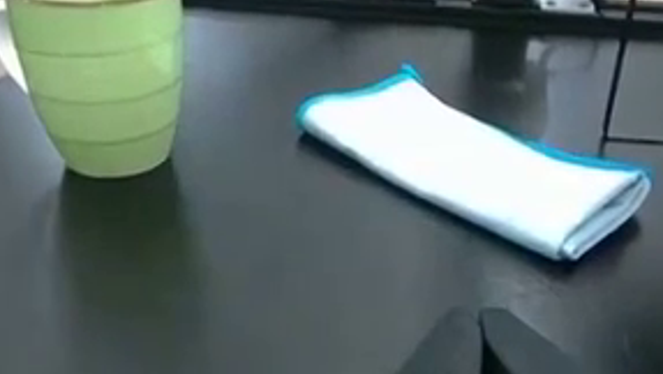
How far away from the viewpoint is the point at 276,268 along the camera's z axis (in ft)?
1.235

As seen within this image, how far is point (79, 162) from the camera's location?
18.01 inches

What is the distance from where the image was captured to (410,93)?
539 millimetres

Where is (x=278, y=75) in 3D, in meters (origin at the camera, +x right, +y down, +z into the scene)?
(-0.041, -0.090, 0.613)

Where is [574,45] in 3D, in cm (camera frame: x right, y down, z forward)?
(22.5, -13.1, 67.3)

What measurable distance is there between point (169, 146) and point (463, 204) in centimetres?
18.9

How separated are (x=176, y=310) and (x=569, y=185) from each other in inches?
8.70

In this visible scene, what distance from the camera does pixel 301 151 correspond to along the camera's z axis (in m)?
0.490

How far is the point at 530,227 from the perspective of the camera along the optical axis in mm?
385

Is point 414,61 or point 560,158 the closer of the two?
point 560,158

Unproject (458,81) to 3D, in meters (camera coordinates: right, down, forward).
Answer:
(0.104, -0.085, 0.596)

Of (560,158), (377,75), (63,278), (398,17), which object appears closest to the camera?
(63,278)

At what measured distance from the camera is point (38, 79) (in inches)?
16.68

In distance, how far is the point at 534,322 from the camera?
332 mm

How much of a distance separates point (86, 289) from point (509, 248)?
211 mm

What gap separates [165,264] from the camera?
0.384m

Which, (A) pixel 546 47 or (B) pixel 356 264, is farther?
(A) pixel 546 47

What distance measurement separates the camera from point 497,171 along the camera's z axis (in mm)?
440

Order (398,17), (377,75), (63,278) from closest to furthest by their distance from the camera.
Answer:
(63,278) → (377,75) → (398,17)

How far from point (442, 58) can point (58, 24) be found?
33.9cm

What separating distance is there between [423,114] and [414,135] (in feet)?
0.095

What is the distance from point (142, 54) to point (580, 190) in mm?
252
